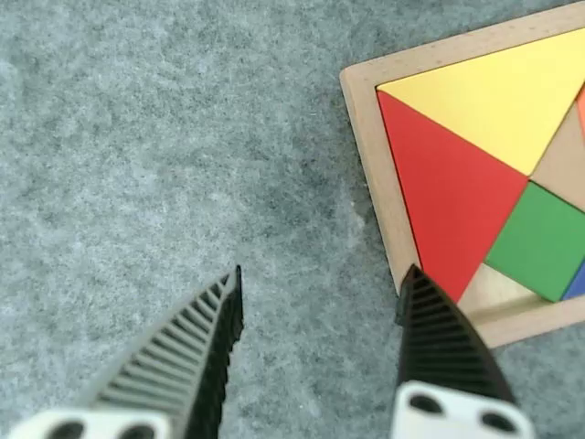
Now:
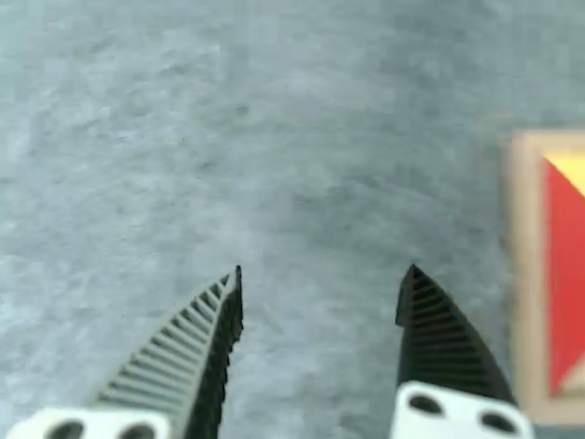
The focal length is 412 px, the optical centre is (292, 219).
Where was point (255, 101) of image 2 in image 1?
[64, 111]
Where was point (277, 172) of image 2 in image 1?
[108, 178]
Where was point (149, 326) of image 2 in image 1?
[27, 370]
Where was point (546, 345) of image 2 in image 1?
hidden
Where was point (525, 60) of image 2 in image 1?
out of view
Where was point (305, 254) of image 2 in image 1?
[163, 255]
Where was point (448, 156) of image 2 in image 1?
[281, 115]
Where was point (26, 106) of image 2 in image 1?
out of view
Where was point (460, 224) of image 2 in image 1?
[312, 182]
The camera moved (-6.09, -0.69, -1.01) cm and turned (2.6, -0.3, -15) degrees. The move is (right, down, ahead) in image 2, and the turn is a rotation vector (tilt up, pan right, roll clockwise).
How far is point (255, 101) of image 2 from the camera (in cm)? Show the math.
In image 1: (64, 111)
Lens distortion: small
With the camera's turn undone = (64, 111) rotated by (-2.6, 0.3, 15) degrees = (103, 77)
Disparity in x = 103 − 255 = -152 px
Pixels from centre = 103 − 292 = -189 px
Depth = (focal length × move right − pixels from centre × move ahead) / disparity = (412 × (-6.09) − (-189) × (-1.01)) / (-152) = (-2509.08 − 190.89) / (-152) = -2699.97 / (-152) = 17.8 cm
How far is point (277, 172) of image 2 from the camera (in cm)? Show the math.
In image 1: (108, 178)
Lens distortion: small
With the camera's turn undone = (108, 178) rotated by (-2.6, 0.3, 15) degrees = (126, 151)
Disparity in x = 126 − 277 = -151 px
Pixels from centre = 126 − 292 = -166 px
Depth = (focal length × move right − pixels from centre × move ahead) / disparity = (412 × (-6.09) − (-166) × (-1.01)) / (-151) = (-2509.08 − 167.66) / (-151) = -2676.74 / (-151) = 17.7 cm
